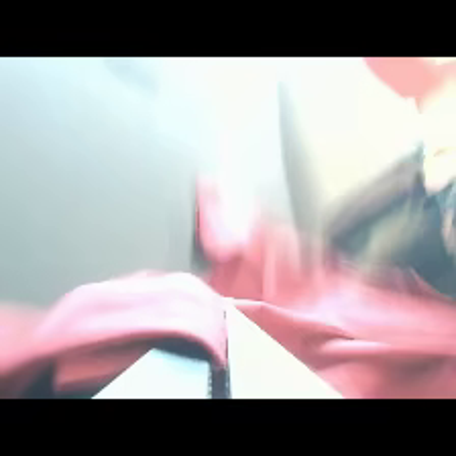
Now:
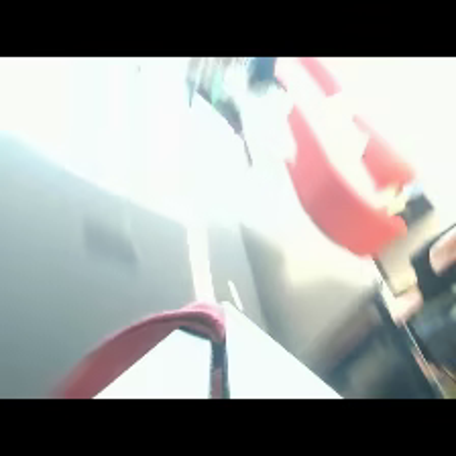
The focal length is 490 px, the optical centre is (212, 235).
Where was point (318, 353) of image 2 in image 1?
[342, 222]
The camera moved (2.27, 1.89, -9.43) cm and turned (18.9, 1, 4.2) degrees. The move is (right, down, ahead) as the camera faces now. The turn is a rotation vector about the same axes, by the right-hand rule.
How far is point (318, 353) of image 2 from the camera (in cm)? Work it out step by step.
In image 1: (342, 222)
Lens distortion: small
With the camera's turn undone = (342, 222) rotated by (-18.9, -1, -4.2) degrees = (343, 378)
Parallax in x = 343 − 318 = 25 px
Pixels from centre = 343 − 212 = 131 px
Depth = (focal length × move right − pixels from centre × move ahead) ÷ parallax = (490 × 2.27 − 131 × (-9.43)) ÷ 25 = (1112.3 − (-1235.33)) ÷ 25 = 2347.63 ÷ 25 = 93.9 cm
